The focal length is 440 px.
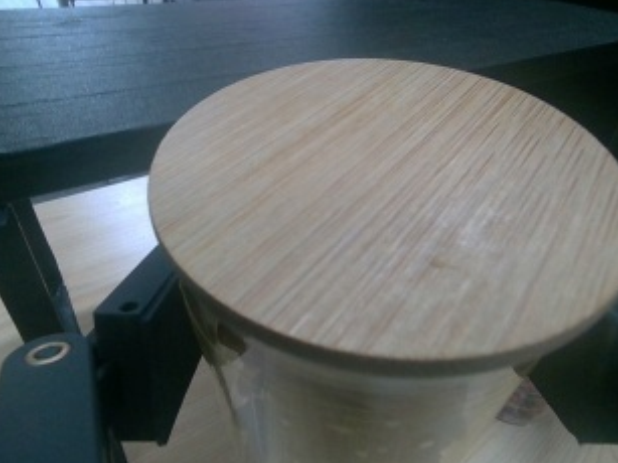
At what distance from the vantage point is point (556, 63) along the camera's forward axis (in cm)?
24.1

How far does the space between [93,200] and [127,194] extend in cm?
3.3

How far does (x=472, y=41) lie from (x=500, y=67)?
48mm

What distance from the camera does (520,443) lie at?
9.85 inches

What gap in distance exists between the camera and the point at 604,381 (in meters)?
0.069

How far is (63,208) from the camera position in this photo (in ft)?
1.422

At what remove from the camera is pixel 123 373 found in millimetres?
70

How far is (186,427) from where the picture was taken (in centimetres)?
26.8

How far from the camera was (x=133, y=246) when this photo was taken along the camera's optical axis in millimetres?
393

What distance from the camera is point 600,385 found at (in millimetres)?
69

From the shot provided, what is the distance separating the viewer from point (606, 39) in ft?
0.897

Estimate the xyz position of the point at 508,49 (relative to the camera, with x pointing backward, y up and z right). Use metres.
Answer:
(-0.241, 0.102, 0.111)

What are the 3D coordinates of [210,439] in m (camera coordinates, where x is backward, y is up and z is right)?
(-0.263, -0.125, -0.059)

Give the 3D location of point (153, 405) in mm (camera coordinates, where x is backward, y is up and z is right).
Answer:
(-70, -28, -25)
